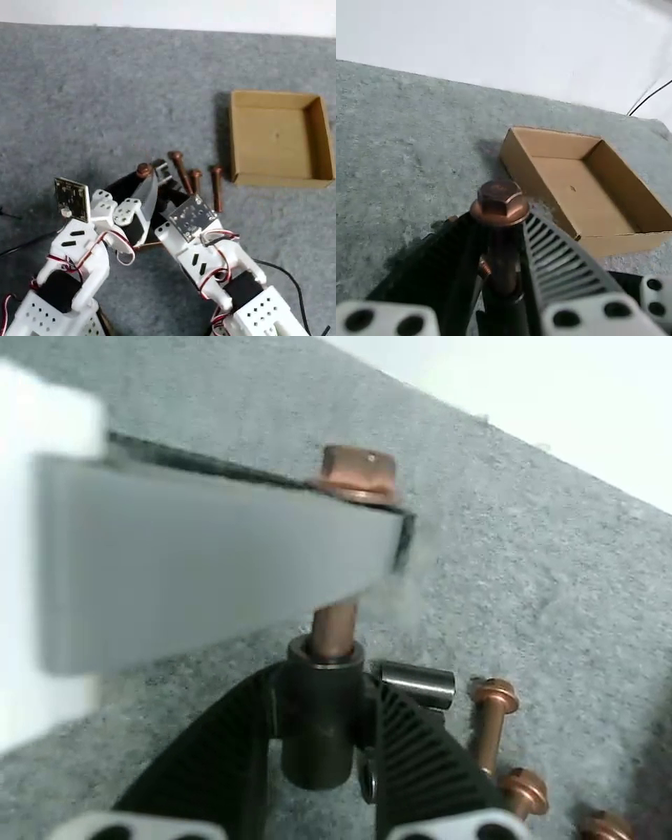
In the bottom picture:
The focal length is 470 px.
What's the camera's distance to the sleeve near column 315, row 745? Answer: Its depth is about 4.3 inches.
What's the depth of the bolt near column 356, row 467 in this frame? Answer: About 3.6 inches.
What's the z-distance of the surface at column 582, row 597 from the camera? Answer: Looks like 11.6 inches.
Is the surface at column 444, row 505 nearer to the camera than the surface at column 492, row 380, or the other way round? Answer: I'd say the surface at column 444, row 505.
What's the z-distance of the surface at column 198, row 383 from the camera? Answer: Around 16.0 inches.
